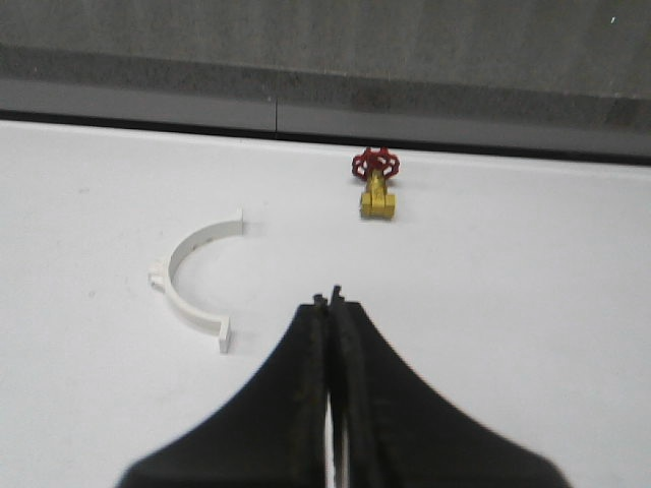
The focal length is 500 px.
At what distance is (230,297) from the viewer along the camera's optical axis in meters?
0.43

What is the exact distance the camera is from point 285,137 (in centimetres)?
61.0

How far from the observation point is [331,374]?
0.373ft

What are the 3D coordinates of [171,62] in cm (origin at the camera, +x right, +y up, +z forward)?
(-16.7, 17.1, 53.9)

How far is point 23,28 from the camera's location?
0.55m

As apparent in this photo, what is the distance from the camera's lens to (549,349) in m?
0.41

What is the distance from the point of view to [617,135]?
23.18 inches

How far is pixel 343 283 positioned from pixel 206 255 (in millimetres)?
128

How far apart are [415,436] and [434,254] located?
0.42m

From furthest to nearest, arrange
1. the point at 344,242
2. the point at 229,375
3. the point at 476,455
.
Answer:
the point at 344,242
the point at 229,375
the point at 476,455

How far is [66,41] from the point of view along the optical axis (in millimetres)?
544

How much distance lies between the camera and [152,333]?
0.39 m

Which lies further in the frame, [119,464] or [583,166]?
[583,166]

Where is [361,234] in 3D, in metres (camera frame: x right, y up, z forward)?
(0.035, -0.013, 0.493)

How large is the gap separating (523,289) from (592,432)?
0.429ft

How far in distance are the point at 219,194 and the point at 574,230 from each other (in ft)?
1.21

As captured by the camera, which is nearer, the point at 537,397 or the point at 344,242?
the point at 537,397

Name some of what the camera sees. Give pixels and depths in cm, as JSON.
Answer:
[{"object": "valve", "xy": [376, 184], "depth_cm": 51.6}]
